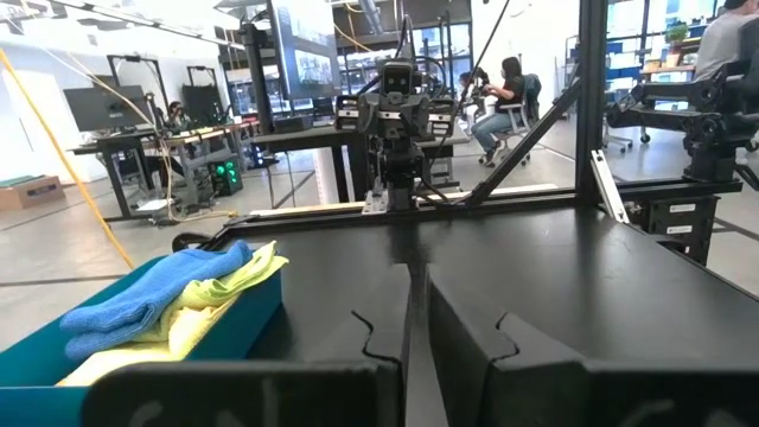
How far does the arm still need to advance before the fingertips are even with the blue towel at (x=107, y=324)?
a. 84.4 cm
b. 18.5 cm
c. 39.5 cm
b. 18.5 cm
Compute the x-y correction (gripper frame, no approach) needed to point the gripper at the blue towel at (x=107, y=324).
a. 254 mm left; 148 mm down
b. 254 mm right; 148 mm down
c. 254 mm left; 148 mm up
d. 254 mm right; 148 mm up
a. 254 mm left; 148 mm down
